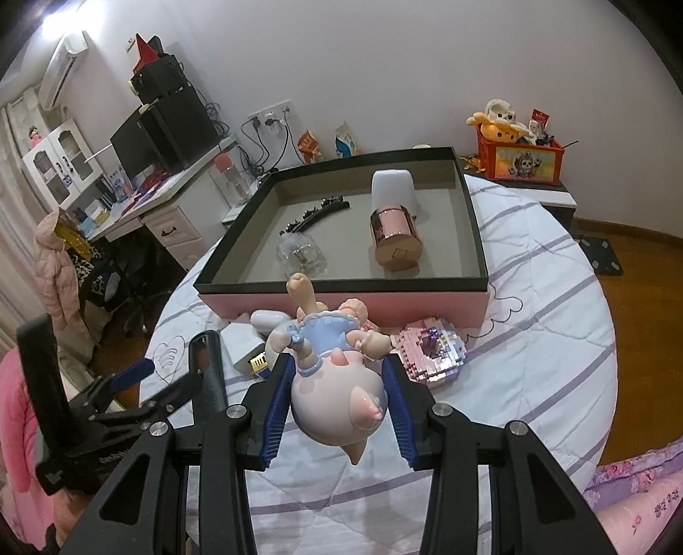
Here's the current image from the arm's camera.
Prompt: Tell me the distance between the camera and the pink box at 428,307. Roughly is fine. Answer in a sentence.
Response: The camera is 192 mm from the pink box at 428,307.

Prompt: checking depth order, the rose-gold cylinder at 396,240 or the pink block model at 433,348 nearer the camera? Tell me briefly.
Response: The pink block model, I think.

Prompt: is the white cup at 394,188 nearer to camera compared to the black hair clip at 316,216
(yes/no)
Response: yes

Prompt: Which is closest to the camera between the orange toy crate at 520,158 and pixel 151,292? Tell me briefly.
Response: The orange toy crate at 520,158.

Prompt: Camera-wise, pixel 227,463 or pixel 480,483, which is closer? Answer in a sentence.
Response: The nearer one is pixel 227,463.

